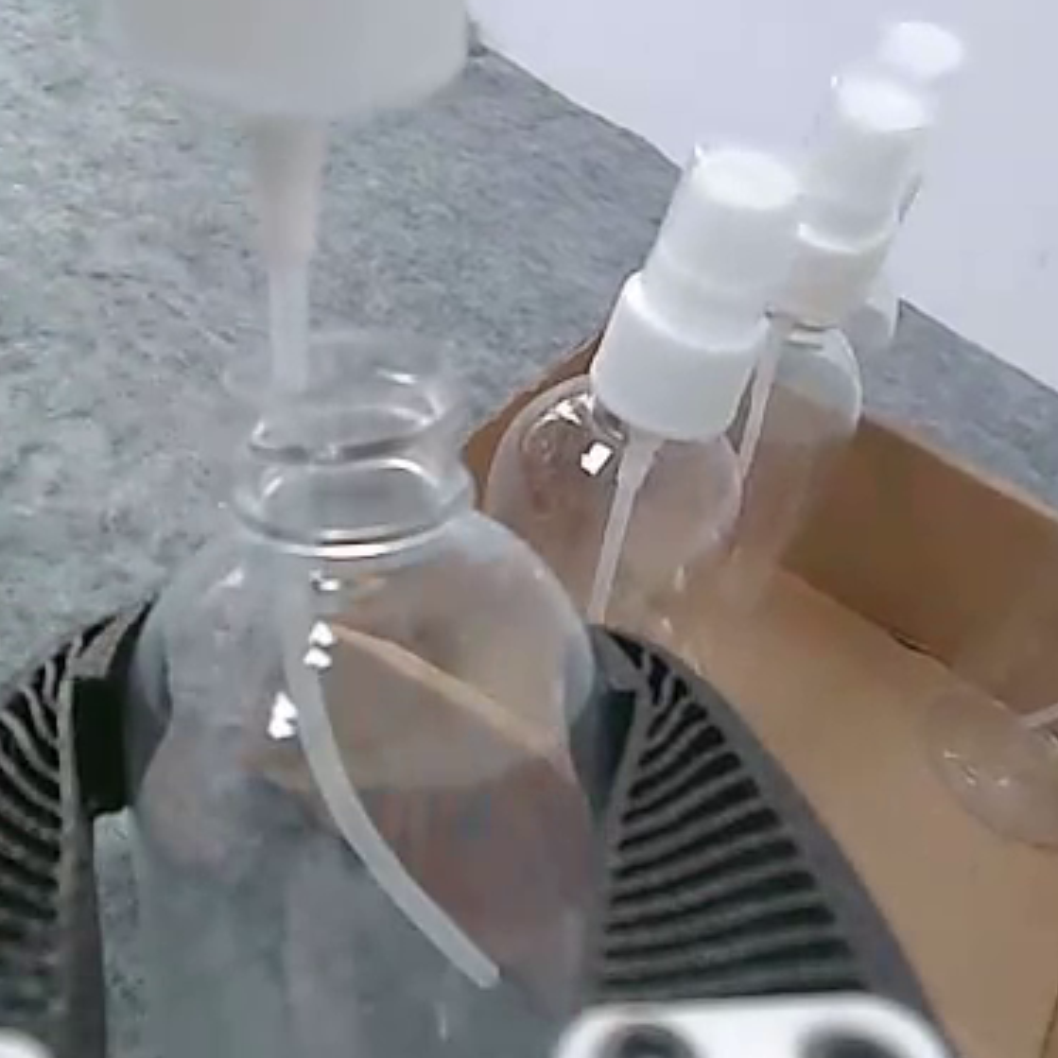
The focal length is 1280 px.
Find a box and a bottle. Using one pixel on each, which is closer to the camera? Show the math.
Box: pixel (1053, 960), depth ≈ 26.0 cm
Bottle: pixel (361, 733), depth ≈ 10.7 cm
Compare the depths: 10.7 < 26.0
Closer: bottle
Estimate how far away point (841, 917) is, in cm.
8.4
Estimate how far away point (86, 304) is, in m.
0.35
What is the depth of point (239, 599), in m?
0.11
